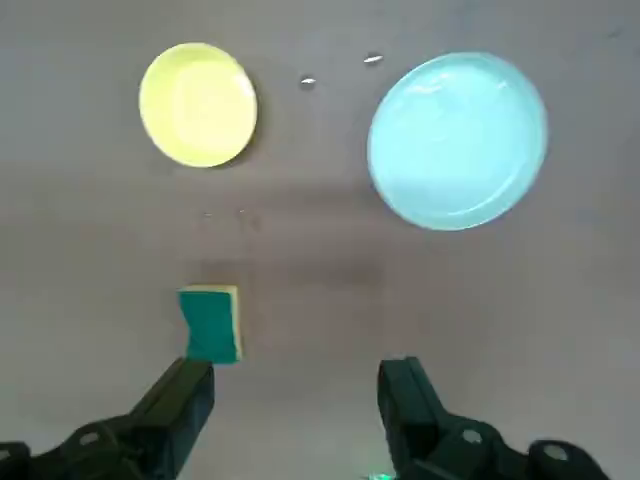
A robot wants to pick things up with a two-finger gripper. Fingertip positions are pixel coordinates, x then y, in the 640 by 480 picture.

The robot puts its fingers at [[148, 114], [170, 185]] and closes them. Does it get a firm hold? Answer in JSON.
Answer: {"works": false, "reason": "finger_hits_object"}

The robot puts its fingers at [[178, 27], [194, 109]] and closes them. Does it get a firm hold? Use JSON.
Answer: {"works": true}

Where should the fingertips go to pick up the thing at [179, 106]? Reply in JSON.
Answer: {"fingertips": [[197, 104], [216, 176]]}

